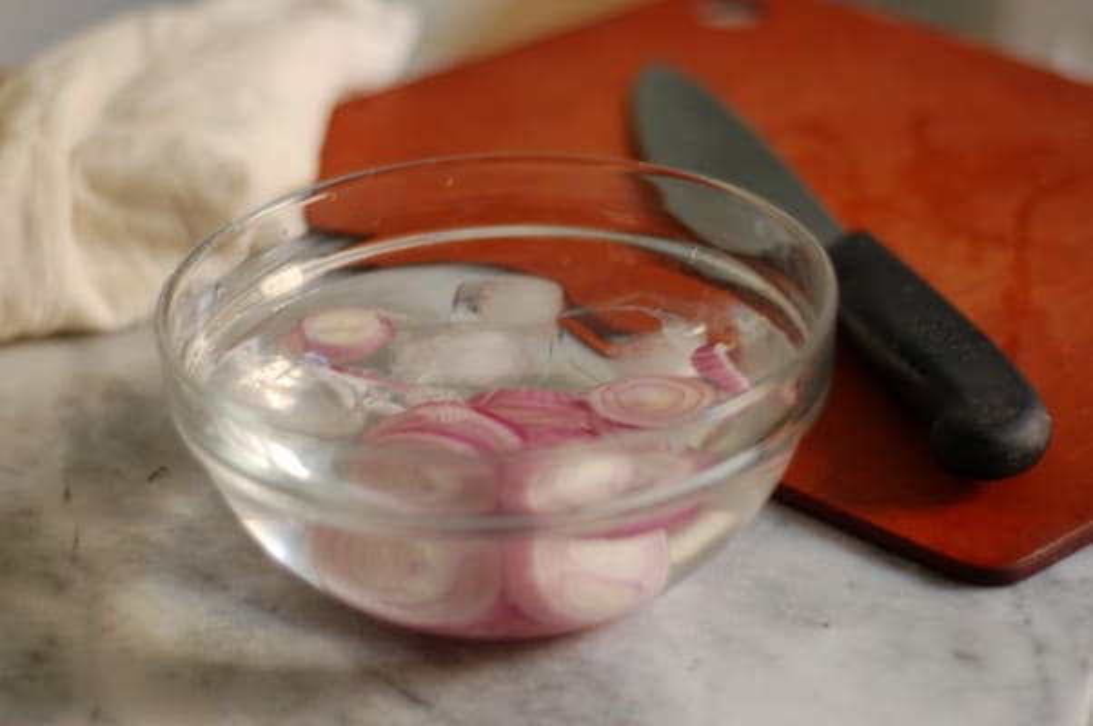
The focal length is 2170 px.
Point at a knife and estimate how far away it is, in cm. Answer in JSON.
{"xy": [868, 291], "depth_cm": 60.8}
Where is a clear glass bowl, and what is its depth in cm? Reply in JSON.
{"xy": [500, 380], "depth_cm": 58.2}
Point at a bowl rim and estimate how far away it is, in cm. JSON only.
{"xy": [491, 518], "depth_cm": 47.9}
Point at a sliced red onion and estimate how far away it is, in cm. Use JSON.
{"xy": [413, 579], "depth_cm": 49.4}
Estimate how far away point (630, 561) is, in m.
0.498
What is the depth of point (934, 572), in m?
0.546
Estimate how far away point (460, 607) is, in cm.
49.5
